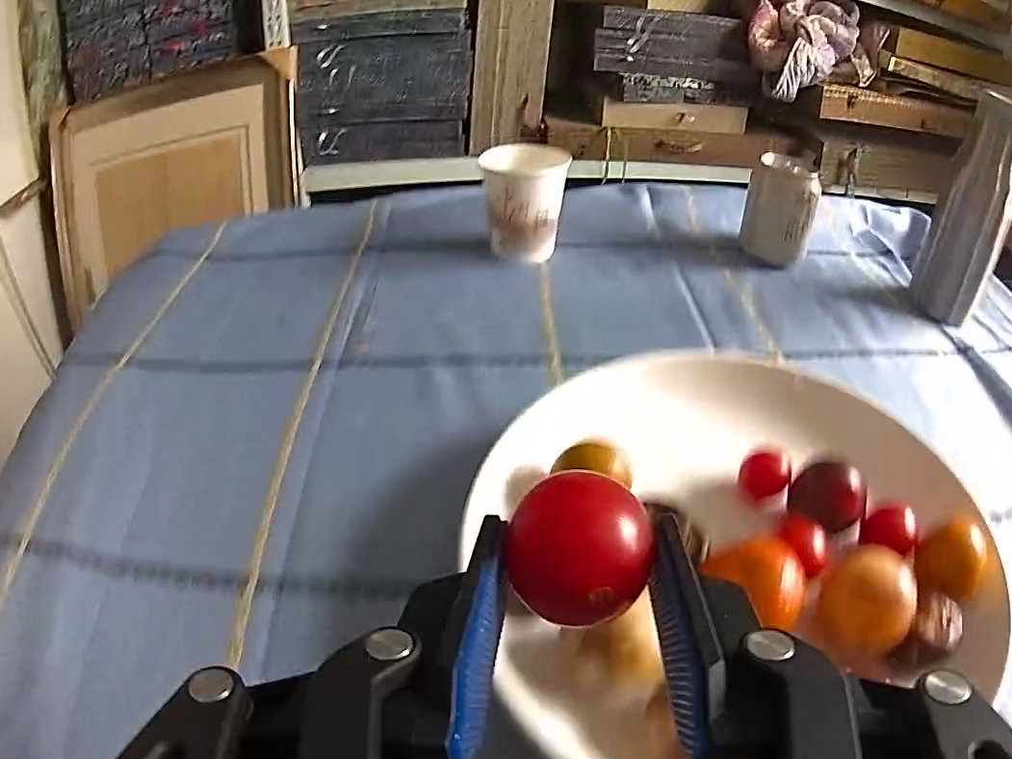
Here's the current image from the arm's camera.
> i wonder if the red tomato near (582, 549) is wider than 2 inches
No.
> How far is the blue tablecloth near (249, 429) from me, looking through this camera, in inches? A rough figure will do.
12 inches.
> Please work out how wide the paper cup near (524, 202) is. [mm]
61 millimetres.
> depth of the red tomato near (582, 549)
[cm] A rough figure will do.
10 centimetres.
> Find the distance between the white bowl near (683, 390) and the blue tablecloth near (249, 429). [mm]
253 millimetres.
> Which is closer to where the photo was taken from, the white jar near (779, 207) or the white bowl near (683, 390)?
The white bowl.
